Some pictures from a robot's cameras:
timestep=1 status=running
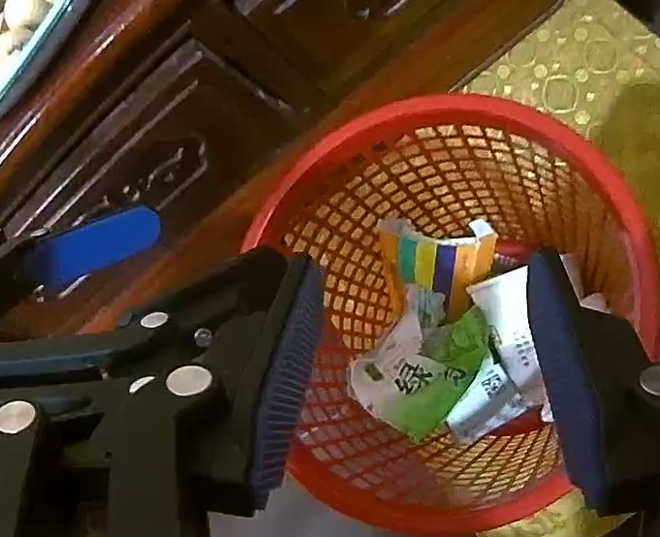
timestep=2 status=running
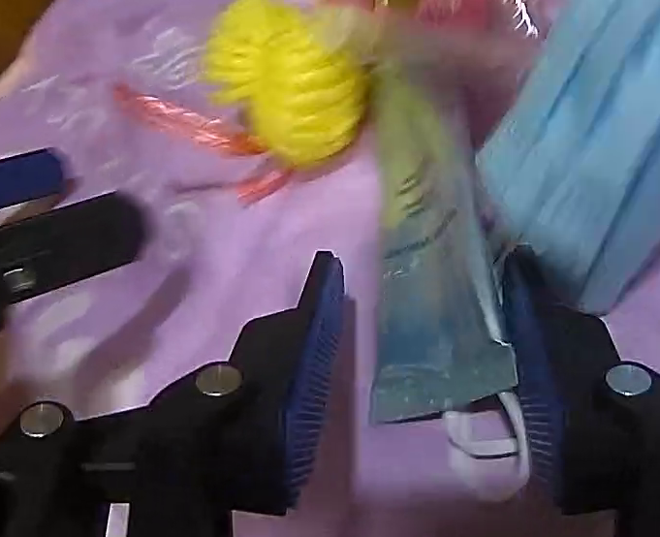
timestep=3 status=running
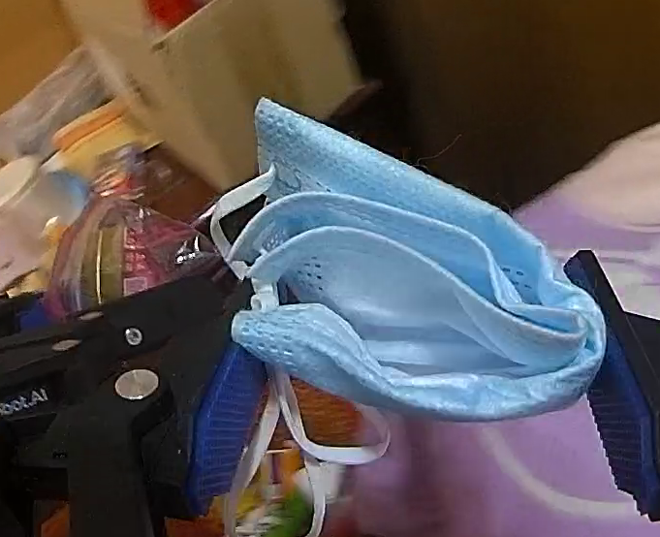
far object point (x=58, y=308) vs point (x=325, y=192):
point (x=58, y=308)
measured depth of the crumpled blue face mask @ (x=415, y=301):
9.3 centimeters
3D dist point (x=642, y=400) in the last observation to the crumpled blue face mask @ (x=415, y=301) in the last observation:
3.8 centimeters
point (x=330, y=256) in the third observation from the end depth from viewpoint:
37.9 centimeters
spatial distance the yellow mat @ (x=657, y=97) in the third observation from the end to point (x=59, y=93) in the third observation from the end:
42.7 centimeters
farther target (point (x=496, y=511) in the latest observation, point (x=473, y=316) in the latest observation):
point (x=496, y=511) in the latest observation
